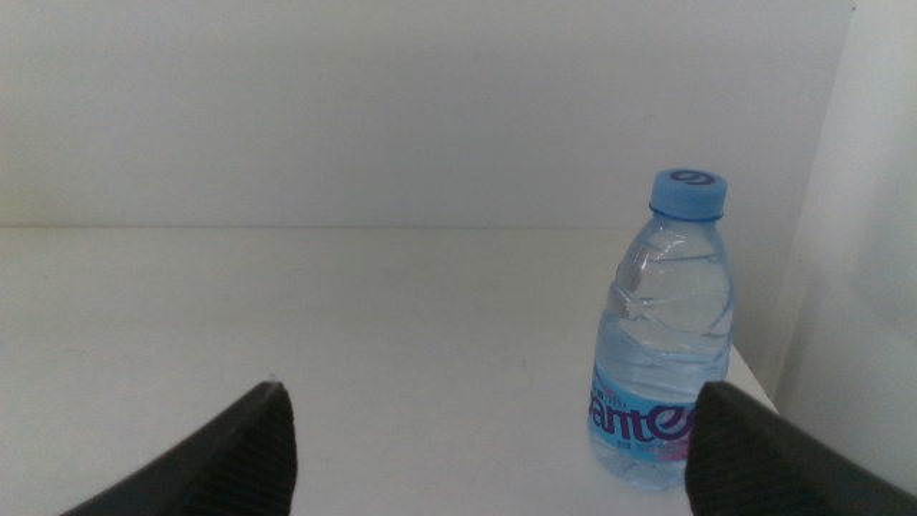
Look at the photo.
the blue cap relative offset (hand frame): right 9.0 cm / up 0.2 cm / forward 16.8 cm
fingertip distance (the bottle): 20.1 cm
